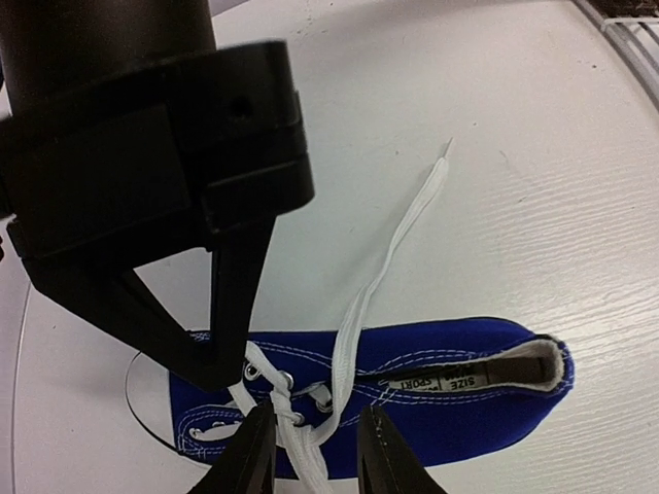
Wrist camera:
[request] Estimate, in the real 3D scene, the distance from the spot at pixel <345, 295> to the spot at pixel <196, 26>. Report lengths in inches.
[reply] 6.8
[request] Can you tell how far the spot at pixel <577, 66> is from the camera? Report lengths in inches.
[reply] 8.2
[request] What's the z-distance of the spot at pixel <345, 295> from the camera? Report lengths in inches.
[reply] 8.3
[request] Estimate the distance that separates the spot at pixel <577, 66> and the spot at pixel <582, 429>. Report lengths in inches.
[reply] 10.4
